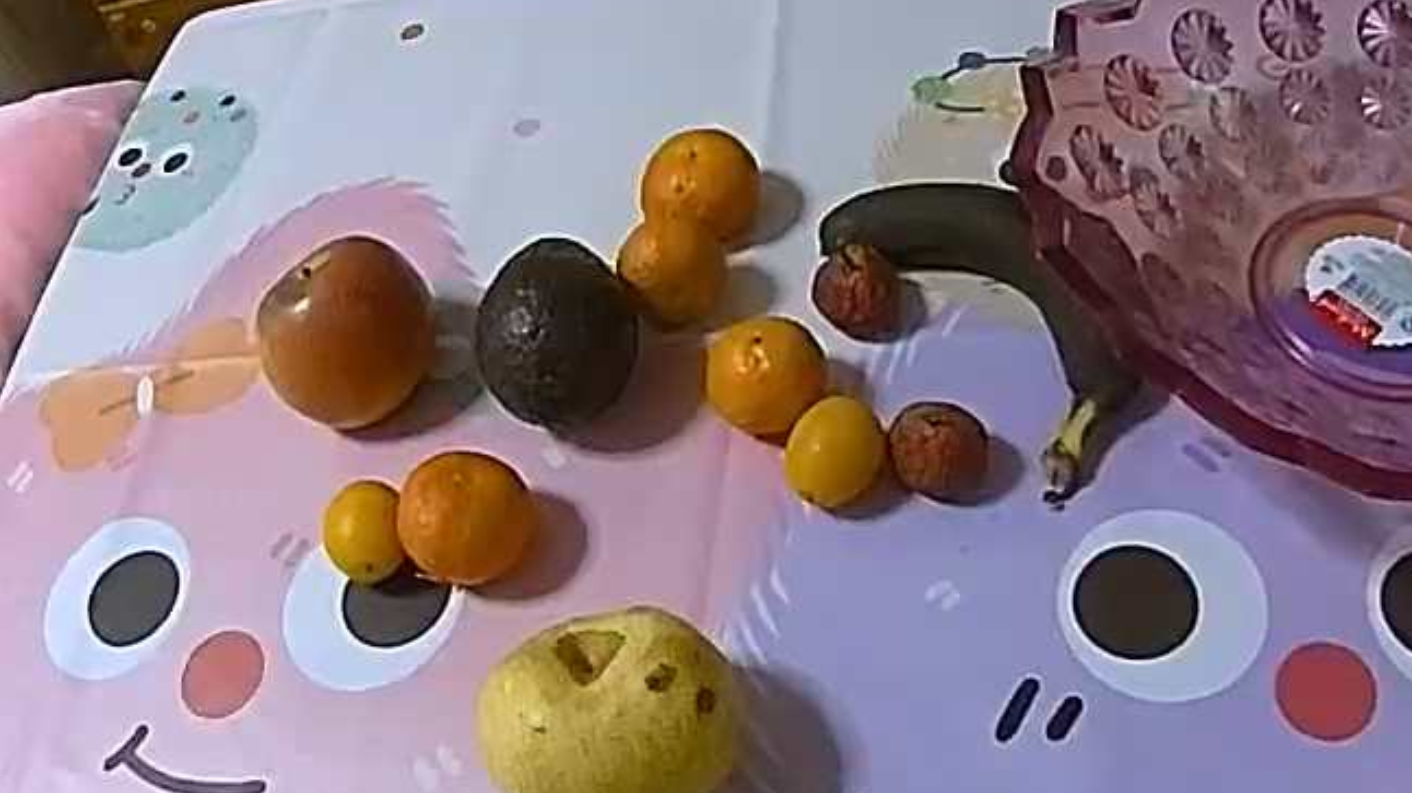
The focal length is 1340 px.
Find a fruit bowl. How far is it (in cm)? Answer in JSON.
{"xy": [1358, 204], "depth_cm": 46.8}
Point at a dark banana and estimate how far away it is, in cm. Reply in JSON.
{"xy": [921, 223], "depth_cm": 46.9}
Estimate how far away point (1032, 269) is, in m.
0.454
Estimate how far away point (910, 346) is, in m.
0.468
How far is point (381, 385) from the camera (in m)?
0.466
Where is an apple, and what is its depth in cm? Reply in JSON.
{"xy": [604, 717], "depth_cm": 35.0}
